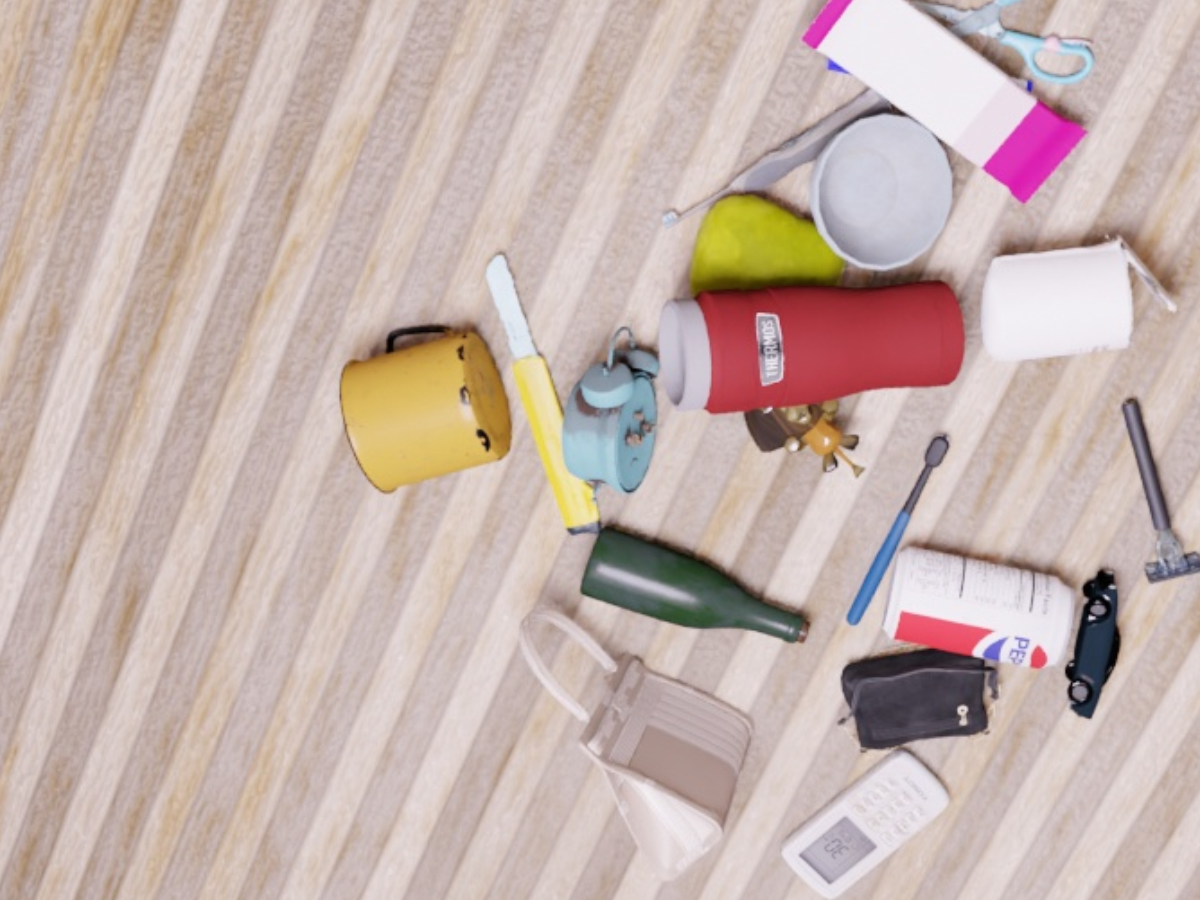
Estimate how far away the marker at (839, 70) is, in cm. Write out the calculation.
Edge pixels: (826, 62), (1033, 83)
Real size across the view ≈ 14.5 cm
Size in the image = √((1033 − 826)² + (83 − 62)²) = 208 px
Focal length ≈ 1650 px
Distance = focal length × real size / size in the image = 1650 × 14.5 / 208 = 115.0 cm
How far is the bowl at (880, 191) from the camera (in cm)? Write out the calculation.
Edge pixels: (883, 112), (882, 271)
Real size across the view ≈ 11.0 cm
Size in the image = √((883 − 882)² + (271 − 112)²) = 159 px
Distance = focal length × real size / size in the image = 1650 × 11.0 / 159 = 114.2 cm
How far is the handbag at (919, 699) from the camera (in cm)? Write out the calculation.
Edge pixels: (845, 706), (998, 682)
Real size across the view ≈ 11.8 cm
Size in the image = √((998 − 845)² + (706 − 682)²) = 155 px
Distance = focal length × real size / size in the image = 1650 × 11.8 / 155 = 125.6 cm
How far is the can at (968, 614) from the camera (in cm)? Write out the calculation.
Edge pixels: (887, 589), (1075, 628)
Real size across the view ≈ 14.2 cm
Size in the image = √((1075 − 887)² + (628 − 589)²) = 192 px
Distance = focal length × real size / size in the image = 1650 × 14.2 / 192 = 122.0 cm
